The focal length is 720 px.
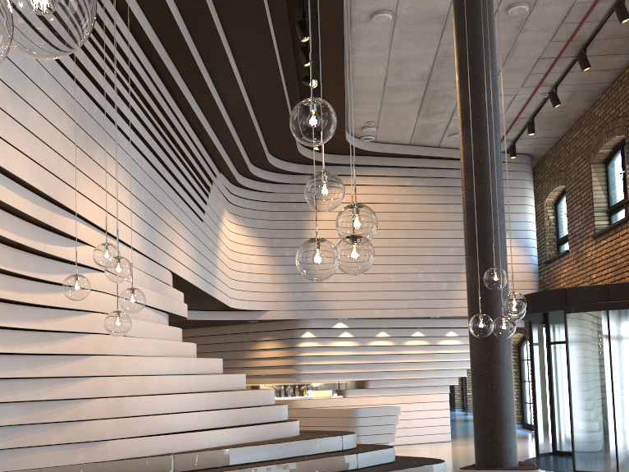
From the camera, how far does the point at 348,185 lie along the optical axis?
48.8ft

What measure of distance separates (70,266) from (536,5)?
6874mm

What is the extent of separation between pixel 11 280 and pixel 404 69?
7.71 meters

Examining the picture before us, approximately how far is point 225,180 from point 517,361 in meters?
10.5

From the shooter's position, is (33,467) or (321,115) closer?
(321,115)

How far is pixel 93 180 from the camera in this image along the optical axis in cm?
609

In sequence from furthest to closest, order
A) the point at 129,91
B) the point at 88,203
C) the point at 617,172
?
the point at 617,172
the point at 129,91
the point at 88,203

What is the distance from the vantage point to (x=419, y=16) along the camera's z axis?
32.0 ft

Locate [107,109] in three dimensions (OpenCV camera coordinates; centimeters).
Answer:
(-185, -112, 662)

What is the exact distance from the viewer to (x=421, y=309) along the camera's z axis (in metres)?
14.7

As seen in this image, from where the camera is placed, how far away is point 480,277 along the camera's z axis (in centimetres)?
654

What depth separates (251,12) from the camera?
343 inches

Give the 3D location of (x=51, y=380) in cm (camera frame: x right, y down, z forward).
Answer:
(-210, 114, 562)

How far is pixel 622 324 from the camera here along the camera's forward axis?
1044 cm

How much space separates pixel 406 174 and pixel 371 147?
40.6 inches

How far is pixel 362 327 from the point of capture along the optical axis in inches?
581

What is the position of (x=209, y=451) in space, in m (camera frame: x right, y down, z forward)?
(-0.97, 1.99, 6.52)

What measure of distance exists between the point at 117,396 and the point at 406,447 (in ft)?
31.4

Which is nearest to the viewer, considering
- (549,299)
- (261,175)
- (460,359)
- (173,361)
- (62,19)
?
(62,19)

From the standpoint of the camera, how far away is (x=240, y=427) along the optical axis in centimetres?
720

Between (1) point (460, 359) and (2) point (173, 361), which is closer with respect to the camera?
(2) point (173, 361)

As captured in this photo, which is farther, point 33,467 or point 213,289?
point 213,289

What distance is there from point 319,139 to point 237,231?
11.4 m
